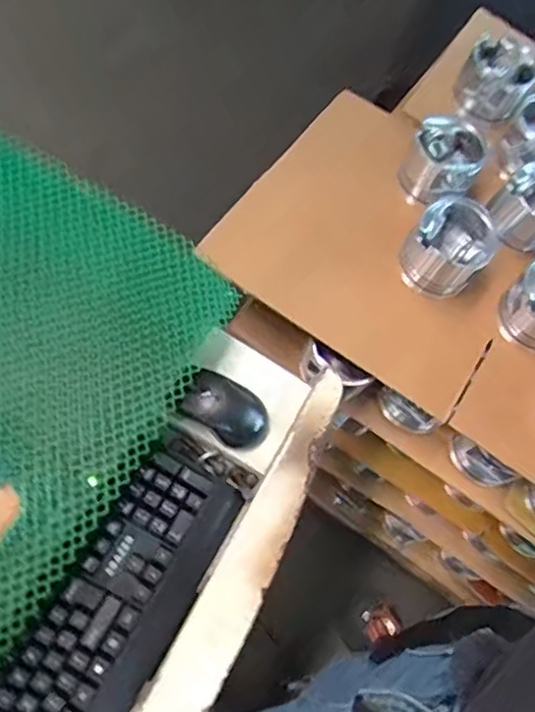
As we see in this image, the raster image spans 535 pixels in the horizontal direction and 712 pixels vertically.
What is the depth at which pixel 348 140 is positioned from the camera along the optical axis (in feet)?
3.299

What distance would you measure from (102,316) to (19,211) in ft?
0.478

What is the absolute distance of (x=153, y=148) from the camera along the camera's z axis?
6.890ft

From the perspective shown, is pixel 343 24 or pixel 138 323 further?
pixel 343 24

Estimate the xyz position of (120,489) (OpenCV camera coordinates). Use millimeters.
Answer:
(-133, 121, 581)

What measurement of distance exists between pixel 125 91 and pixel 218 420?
168.1 cm

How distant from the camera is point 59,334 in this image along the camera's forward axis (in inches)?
24.37

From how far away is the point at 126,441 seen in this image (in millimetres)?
591

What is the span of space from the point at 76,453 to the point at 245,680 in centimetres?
85.8

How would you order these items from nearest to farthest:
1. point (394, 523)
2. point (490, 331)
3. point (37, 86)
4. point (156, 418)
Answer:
point (156, 418) → point (490, 331) → point (394, 523) → point (37, 86)

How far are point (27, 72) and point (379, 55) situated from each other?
49.00 inches

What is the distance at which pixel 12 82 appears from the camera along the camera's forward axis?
6.868ft

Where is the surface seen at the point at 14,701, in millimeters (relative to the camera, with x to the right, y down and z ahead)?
(-221, 302, 561)

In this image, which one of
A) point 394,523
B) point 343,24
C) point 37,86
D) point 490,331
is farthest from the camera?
point 37,86

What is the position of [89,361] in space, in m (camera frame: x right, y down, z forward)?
(-0.170, 0.006, 0.612)

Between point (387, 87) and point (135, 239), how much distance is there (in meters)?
1.023

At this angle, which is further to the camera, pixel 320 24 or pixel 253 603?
pixel 320 24

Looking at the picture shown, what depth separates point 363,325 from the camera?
103.4 cm

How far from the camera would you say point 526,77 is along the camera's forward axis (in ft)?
3.410

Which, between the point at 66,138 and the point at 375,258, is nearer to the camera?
the point at 375,258

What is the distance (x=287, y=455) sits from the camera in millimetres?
694

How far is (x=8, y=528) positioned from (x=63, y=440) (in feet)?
0.281

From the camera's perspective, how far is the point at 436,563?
122.1 cm
